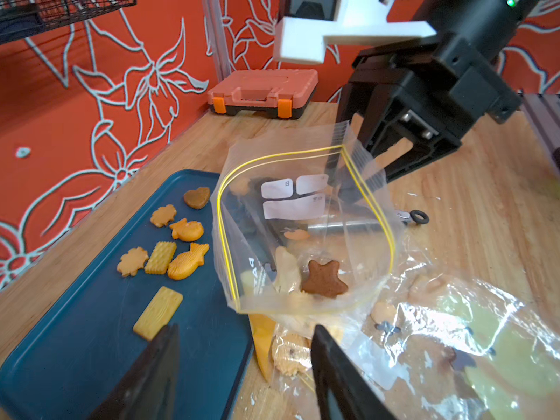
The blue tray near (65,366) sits 29.1cm from the gripper's fingertips.
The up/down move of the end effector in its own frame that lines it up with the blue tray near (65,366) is 18.5cm down.
